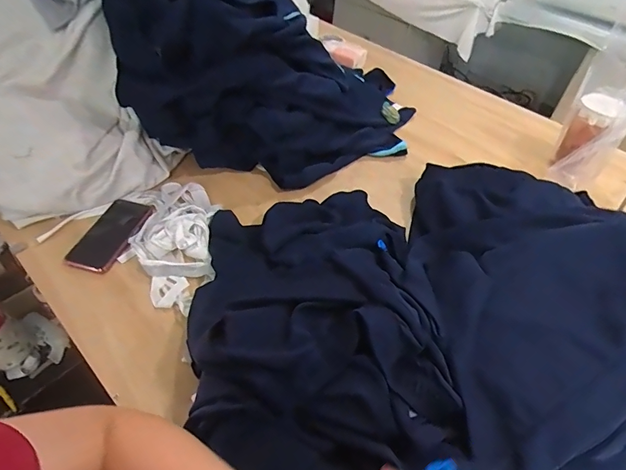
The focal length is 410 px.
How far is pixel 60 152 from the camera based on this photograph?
0.684 metres

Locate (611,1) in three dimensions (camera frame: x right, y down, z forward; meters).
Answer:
(1.477, -1.153, 2.057)

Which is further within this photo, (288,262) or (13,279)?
(13,279)

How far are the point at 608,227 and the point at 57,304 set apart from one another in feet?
2.663

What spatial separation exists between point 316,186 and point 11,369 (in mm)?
775

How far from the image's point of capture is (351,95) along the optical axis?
935mm

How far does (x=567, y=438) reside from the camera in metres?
0.455

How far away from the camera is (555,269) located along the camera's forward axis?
1.773 ft

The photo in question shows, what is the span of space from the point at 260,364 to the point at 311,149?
498mm

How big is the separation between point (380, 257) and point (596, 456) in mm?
347

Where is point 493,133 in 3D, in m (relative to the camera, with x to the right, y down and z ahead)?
(0.441, -0.247, 1.007)

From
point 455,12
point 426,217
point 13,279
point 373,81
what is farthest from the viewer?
point 455,12

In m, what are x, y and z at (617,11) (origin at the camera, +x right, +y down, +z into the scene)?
(1.512, -1.111, 2.067)

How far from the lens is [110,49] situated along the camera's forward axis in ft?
2.439

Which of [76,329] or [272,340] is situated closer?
[272,340]

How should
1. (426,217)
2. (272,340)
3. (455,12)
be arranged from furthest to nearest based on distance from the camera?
(455,12) > (426,217) > (272,340)

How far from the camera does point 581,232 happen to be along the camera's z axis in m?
0.564

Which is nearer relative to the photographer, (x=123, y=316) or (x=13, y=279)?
(x=123, y=316)

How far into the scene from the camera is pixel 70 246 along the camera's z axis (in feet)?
2.271

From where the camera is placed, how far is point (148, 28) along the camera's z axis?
0.611 m

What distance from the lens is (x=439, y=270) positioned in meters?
0.598

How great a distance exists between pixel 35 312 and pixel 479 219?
98.3 cm

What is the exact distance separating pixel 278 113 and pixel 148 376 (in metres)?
0.505
